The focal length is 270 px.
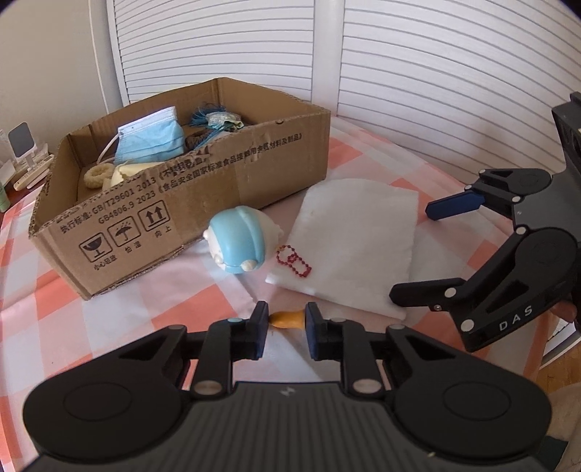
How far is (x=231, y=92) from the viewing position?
1.126 ft

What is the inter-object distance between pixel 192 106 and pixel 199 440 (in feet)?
1.381

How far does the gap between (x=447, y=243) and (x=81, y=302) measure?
317mm

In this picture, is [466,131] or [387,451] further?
[466,131]

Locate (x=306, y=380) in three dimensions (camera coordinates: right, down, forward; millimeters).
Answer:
(11, 78, 141)

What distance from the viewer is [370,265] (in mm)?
190

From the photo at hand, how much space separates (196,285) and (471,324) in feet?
0.578

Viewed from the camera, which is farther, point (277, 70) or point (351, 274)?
point (277, 70)

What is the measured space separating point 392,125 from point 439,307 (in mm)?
367

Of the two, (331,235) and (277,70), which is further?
(277,70)

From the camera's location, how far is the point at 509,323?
0.093m

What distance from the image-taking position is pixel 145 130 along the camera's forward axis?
25.8 cm

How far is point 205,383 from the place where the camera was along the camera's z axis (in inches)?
2.41

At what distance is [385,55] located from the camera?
1.070 ft

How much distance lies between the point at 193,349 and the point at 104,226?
0.114 metres

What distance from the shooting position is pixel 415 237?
0.704 feet

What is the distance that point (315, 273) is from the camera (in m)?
0.189

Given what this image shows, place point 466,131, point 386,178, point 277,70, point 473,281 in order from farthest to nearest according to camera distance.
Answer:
1. point 277,70
2. point 466,131
3. point 386,178
4. point 473,281

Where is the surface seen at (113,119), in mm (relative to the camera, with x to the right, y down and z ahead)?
(-242, -172, 292)

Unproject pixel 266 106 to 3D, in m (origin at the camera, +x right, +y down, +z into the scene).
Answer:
(-0.024, -0.162, 0.291)

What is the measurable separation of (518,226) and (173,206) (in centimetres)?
23.2

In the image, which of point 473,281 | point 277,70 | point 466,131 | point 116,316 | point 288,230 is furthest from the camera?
point 277,70

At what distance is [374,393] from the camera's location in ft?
0.184
